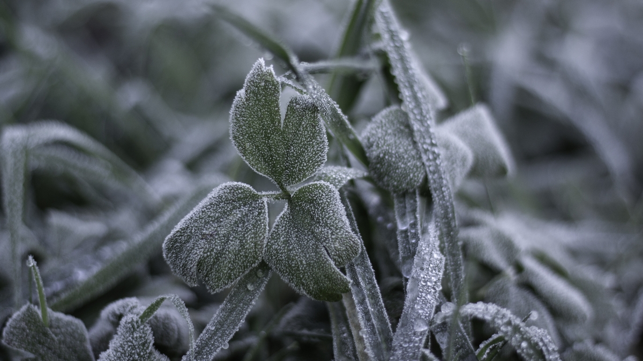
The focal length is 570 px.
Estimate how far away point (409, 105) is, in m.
0.119
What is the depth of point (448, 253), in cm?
11.3
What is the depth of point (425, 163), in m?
0.113
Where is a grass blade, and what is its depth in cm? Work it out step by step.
Pixel: (129, 254)
Endpoints: (61, 310), (221, 179)
Span in the image = √((221 − 61)² + (310 − 179)²) = 207 px
Physical span ≈ 4.8 cm
Distance = focal length × physical span / span in the image = 570 × 4.8 / 207 = 13.2 cm
